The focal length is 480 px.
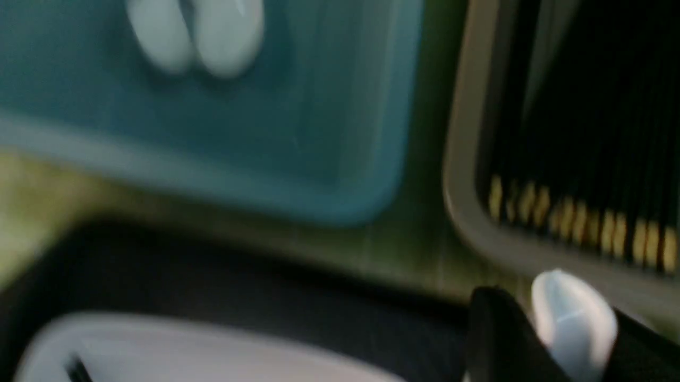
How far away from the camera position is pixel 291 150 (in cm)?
33.1

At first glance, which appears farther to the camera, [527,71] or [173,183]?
[527,71]

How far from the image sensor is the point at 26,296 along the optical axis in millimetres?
294

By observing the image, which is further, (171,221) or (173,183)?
(171,221)

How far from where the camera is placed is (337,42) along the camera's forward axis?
0.353 meters

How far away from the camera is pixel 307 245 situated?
1.013 feet

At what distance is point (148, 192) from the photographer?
0.324m

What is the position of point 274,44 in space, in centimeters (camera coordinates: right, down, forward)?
(-5.5, -11.3, 35.1)

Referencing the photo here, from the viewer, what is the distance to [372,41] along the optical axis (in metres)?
0.353

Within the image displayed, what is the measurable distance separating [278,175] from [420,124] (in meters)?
0.105

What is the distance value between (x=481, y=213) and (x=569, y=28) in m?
0.207

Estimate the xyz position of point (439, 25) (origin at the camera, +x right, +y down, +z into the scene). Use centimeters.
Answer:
(6.7, -13.2, 36.5)

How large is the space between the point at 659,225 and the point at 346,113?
21.2cm

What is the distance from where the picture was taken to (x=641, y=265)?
0.290 metres

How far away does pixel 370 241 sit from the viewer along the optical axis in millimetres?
310

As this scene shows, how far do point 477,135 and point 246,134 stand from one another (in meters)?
0.166

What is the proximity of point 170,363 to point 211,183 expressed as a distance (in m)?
0.119

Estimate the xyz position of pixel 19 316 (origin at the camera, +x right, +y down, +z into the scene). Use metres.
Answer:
(-0.196, 0.069, 0.286)

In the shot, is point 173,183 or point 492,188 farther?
point 492,188

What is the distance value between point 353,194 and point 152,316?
15.5 centimetres

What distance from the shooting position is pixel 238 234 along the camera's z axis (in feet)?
1.025
